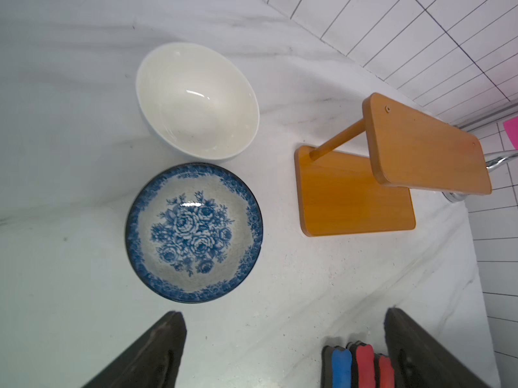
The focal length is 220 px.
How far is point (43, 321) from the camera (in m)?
0.176
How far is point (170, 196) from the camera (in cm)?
21.7
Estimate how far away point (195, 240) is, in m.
0.237
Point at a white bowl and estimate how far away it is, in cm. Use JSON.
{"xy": [197, 99], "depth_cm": 27.1}
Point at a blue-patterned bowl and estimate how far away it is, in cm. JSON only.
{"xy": [194, 220], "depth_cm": 24.0}
